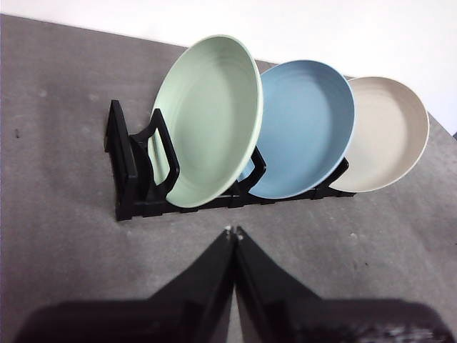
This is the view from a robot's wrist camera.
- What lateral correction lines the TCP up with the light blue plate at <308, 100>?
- For the light blue plate at <308, 100>: 10.5 cm right.
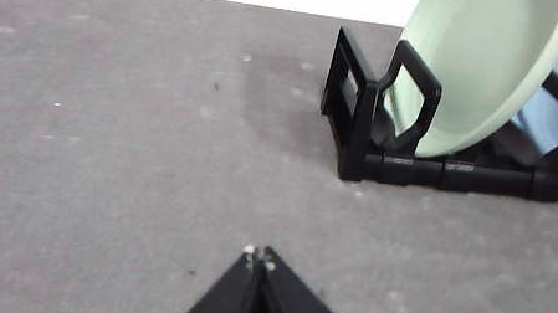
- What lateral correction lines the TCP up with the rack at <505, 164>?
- For the rack at <505, 164>: 19.2 cm right.
